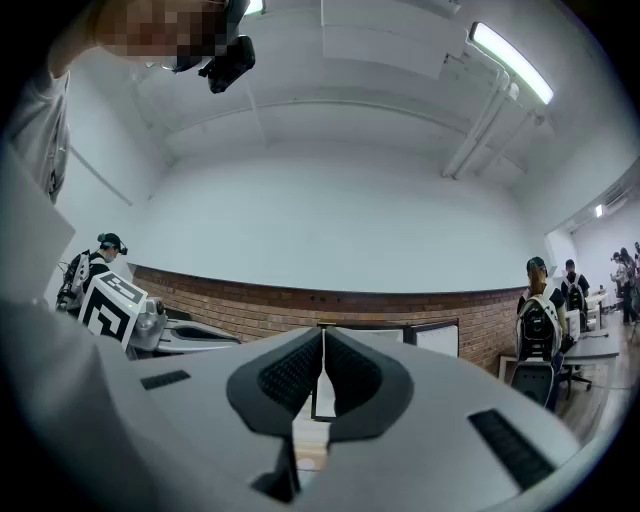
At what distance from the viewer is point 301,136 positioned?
1.503 meters

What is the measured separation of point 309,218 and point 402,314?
1022mm

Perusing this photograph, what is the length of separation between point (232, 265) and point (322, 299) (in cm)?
71.2

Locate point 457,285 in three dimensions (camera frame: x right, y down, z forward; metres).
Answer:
(1.072, 0.243, 0.957)

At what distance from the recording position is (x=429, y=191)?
128.3 centimetres

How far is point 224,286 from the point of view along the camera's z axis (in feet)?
3.614

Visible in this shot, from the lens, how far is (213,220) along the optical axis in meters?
1.178

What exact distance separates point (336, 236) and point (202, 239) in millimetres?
1148

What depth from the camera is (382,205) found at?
1.208 m

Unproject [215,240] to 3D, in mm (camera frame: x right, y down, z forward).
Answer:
(-890, -120, 1107)

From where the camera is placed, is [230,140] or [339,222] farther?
[230,140]

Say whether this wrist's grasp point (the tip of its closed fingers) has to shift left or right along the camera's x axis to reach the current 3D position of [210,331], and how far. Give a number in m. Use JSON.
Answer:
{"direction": "left", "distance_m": 0.151}

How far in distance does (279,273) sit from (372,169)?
1322 millimetres

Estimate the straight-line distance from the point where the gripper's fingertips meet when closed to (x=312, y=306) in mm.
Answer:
1000

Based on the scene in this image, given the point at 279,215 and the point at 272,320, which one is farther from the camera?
the point at 279,215

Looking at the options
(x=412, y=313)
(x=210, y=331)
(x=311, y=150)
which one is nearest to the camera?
(x=210, y=331)

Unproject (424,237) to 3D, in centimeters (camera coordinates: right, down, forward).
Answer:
(83.6, -14.3, 110.2)

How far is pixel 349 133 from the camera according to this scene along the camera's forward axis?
4.733ft

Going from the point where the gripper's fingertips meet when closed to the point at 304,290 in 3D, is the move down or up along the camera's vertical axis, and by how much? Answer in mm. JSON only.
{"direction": "down", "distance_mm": 209}

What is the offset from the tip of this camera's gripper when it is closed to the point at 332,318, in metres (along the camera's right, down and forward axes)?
(0.078, 0.396, 0.914)

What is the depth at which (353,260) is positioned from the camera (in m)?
1.035

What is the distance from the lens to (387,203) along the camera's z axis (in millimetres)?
1219

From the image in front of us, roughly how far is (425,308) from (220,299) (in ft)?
5.369

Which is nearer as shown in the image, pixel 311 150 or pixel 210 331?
pixel 210 331

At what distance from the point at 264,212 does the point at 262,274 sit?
1.725ft

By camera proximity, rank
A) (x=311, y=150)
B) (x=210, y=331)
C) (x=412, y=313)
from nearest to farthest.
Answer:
(x=210, y=331) < (x=412, y=313) < (x=311, y=150)

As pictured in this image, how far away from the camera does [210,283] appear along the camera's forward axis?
1.110 meters
